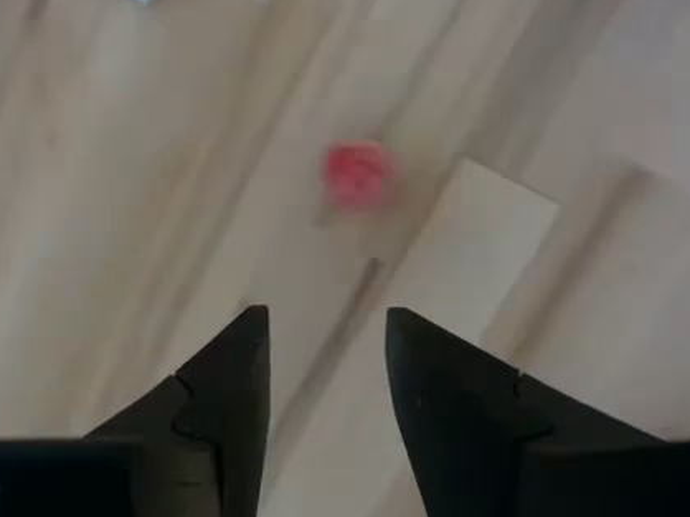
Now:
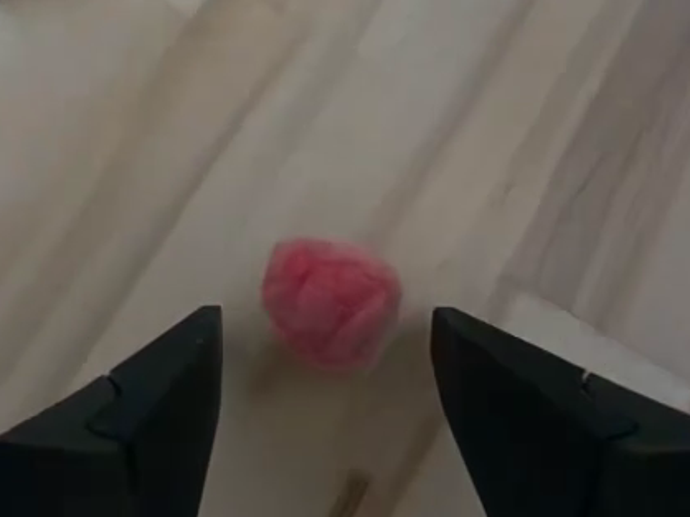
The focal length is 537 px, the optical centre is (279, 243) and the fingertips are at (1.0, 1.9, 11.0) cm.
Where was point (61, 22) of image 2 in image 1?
[190, 17]
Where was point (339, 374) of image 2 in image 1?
[361, 211]
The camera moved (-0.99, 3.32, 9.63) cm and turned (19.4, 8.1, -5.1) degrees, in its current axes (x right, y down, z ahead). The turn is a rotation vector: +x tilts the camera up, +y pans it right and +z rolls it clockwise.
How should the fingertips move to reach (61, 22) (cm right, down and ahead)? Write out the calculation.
Match in image 1: (190, 17)
Lens distortion: small
Corrected for the turn = (190, 17) rotated by (-19.4, -8.1, 5.1) degrees = (131, 198)
Shift in y = 198 − 22 = 176 px
Pixels from centre = 198 − 243 = -45 px
Depth = (focal length × move down − pixels from centre × move ahead) ÷ shift = (537 × 3.32 − (-45) × 9.63) ÷ 176 = (1782.84 − (-433.35)) ÷ 176 = 2216.19 ÷ 176 = 12.6 cm
Right of the camera = (x − centre x) × depth ÷ focal length = (61 − 279) × 12.6 ÷ 537 = -5.1 cm
Down from the camera = (y − centre y) × depth ÷ focal length = (22 − 243) × 12.6 ÷ 537 = -5.2 cm
From the fingertips = (right, down, depth) − fingertips = (-5.1, -5.2, 12.6) − (1.0, 1.9, 11.0) = (-6.1, -7.1, 1.6) cm
Would the fingertips close on that exact spot? no
